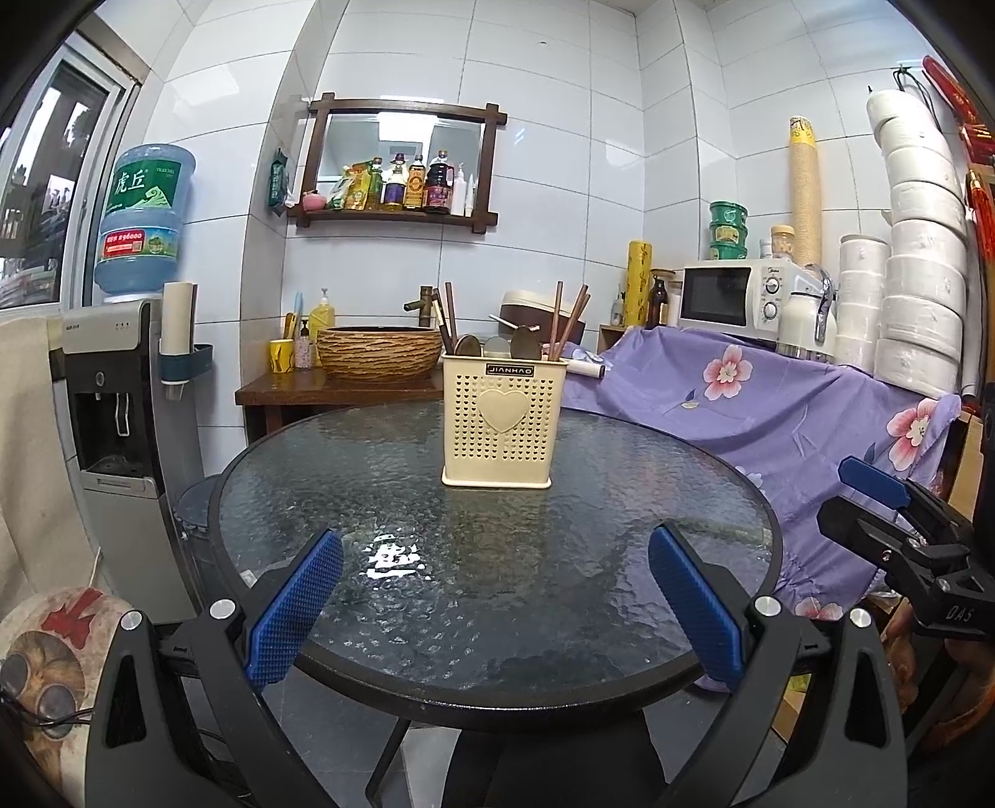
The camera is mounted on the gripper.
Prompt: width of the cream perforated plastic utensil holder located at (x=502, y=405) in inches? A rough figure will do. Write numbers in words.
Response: five inches

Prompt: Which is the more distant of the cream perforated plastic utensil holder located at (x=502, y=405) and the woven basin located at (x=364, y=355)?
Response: the woven basin

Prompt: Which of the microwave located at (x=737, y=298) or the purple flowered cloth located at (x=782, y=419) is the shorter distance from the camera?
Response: the purple flowered cloth

